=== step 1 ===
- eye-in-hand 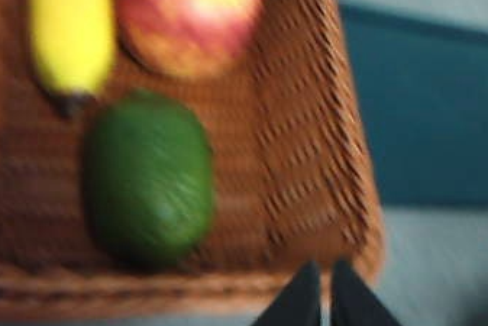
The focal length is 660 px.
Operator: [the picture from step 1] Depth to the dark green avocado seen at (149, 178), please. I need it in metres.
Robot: 0.269
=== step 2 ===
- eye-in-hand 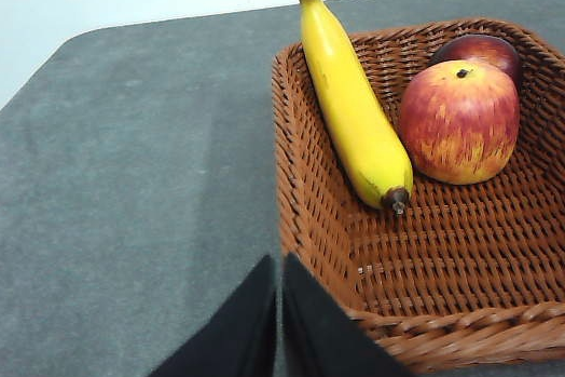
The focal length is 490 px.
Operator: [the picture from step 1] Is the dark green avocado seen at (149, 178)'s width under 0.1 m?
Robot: yes
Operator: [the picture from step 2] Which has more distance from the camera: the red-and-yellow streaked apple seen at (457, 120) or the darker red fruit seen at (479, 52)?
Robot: darker red fruit
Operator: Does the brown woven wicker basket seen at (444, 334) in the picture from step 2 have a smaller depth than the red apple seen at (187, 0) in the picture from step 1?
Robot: yes
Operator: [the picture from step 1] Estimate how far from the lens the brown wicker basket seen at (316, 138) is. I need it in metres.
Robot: 0.344
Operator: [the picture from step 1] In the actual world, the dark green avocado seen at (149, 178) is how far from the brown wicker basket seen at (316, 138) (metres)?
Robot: 0.102
